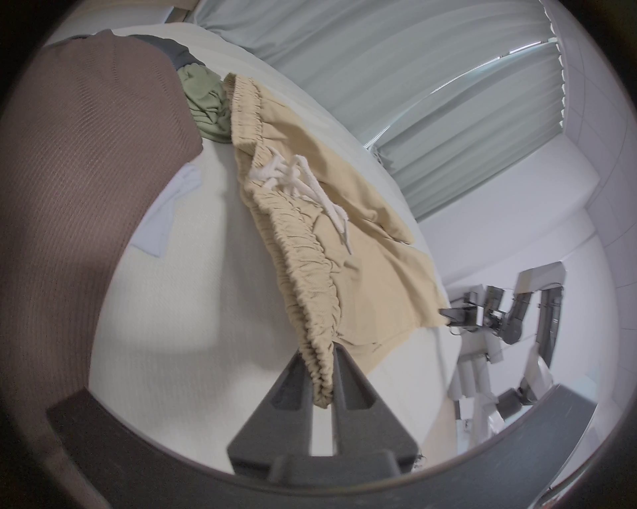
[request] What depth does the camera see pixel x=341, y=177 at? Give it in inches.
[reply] 7.6
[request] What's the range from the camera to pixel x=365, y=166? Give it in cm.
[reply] 65.8
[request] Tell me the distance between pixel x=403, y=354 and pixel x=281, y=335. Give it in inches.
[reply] 8.9
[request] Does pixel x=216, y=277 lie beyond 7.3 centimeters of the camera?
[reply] yes
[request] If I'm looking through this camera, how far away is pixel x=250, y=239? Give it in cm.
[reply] 13.6
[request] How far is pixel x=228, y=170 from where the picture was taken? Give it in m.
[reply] 0.148
